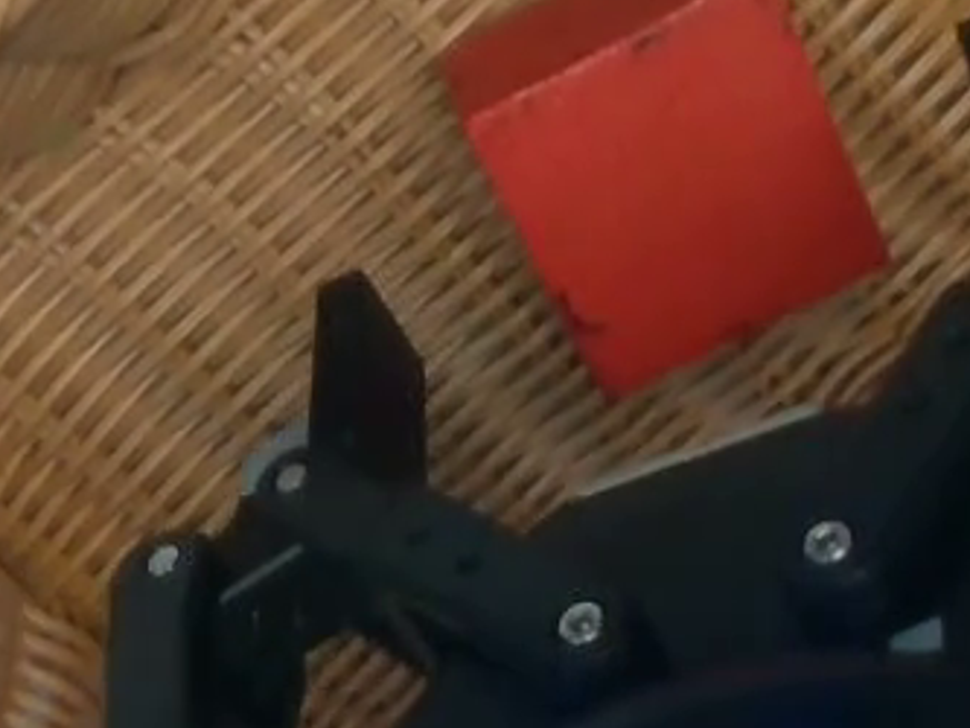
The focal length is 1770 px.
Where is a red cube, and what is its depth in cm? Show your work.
Location: (648, 123)
Endpoints: (519, 226), (817, 81)
Apparent size = sqrt((817 - 519)**2 + (226 - 81)**2) = 331 px
Actual size ~ 4.8 cm
Distance = focal length * actual size / apparent size = 1770 * 4.8 / 331 = 25.7 cm
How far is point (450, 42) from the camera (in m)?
0.302
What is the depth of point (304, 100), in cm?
30.4
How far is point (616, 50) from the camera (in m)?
0.254
